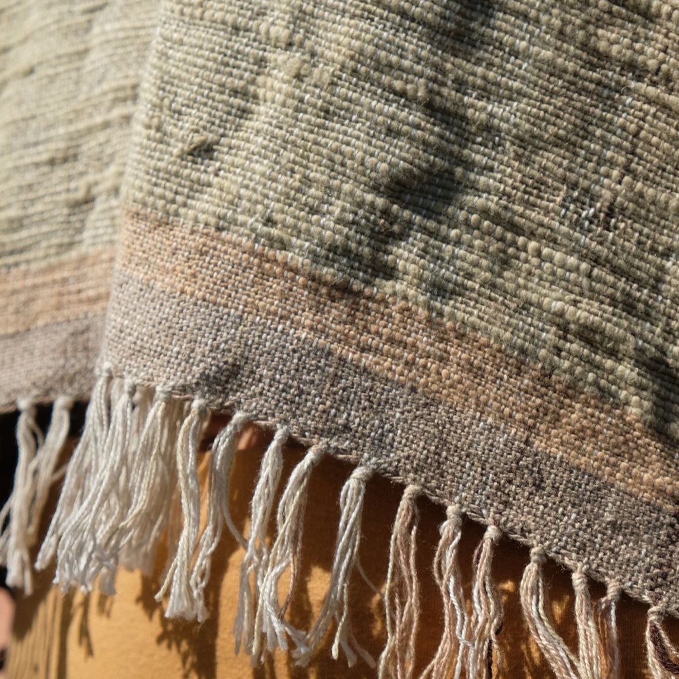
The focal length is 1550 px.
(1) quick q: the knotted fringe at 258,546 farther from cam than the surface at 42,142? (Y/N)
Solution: N.
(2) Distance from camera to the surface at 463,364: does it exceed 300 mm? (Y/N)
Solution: Y.
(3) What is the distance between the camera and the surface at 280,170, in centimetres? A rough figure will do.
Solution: 55 cm.
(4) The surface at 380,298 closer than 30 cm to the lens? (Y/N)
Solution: N.
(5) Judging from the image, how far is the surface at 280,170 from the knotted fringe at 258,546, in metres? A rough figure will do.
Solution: 0.13 m.
